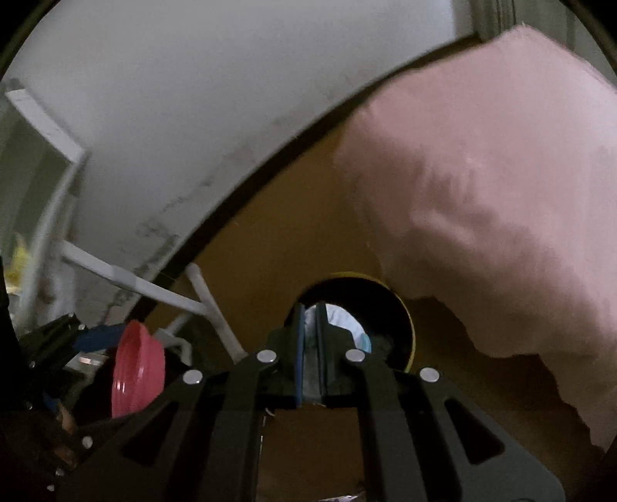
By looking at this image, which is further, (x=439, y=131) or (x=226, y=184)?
(x=226, y=184)

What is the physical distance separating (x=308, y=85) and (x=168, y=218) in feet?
2.405

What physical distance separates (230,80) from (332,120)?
0.511 m

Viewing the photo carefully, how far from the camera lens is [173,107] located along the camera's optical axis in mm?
523

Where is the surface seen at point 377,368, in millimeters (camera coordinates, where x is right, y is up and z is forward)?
(21, -37, 67)

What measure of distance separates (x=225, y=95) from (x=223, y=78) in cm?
6.1

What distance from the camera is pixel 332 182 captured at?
0.841m

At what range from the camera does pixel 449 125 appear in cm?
27.5

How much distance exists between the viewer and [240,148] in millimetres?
775

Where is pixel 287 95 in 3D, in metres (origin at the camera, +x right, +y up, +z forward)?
(-0.092, 0.579, 0.737)

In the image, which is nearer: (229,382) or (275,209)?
(229,382)

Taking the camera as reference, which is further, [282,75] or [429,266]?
[282,75]

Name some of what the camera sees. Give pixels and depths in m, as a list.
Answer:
- bin [409,328]: 0.365 m

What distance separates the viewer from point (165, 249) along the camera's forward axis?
0.813 metres

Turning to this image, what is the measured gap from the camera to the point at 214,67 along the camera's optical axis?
1.679 ft

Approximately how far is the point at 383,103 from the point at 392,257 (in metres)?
0.263

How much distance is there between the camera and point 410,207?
28.2 cm

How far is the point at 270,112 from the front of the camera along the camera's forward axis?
75.1 cm
